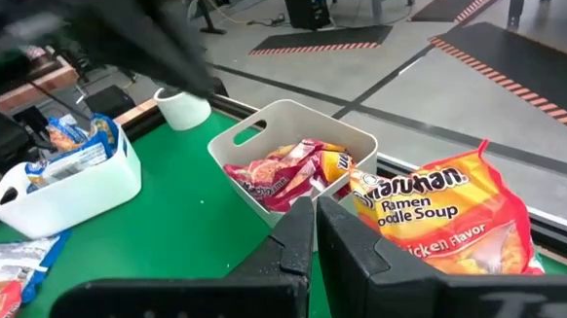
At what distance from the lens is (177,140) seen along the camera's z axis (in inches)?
24.75

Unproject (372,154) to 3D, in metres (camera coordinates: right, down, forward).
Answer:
(0.090, -0.005, 0.321)

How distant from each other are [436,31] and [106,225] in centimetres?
290.2

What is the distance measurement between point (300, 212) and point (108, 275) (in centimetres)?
40.4

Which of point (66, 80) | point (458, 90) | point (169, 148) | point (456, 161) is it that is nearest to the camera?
point (456, 161)

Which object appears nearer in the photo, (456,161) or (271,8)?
(456,161)

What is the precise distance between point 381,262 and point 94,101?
2.358 m

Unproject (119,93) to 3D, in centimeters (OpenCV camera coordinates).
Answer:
(-105.2, -41.9, 206.5)

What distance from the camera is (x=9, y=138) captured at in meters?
0.536

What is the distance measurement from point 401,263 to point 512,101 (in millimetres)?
2083

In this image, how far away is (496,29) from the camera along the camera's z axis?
7.818 feet

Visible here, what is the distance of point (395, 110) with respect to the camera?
6.361 feet

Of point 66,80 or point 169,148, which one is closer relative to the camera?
point 169,148

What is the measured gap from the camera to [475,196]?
198mm

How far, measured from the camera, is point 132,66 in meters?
0.190

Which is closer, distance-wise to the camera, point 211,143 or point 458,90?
point 211,143

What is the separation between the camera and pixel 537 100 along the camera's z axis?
166.1 cm

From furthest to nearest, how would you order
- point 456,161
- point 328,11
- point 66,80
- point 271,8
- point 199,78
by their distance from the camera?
1. point 271,8
2. point 328,11
3. point 66,80
4. point 456,161
5. point 199,78

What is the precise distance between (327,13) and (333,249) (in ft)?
12.420

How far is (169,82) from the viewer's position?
18.7 cm

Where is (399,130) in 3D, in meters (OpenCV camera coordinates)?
(0.652, -0.158, 1.775)

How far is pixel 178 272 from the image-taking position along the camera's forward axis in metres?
0.374

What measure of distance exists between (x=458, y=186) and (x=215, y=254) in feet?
0.918
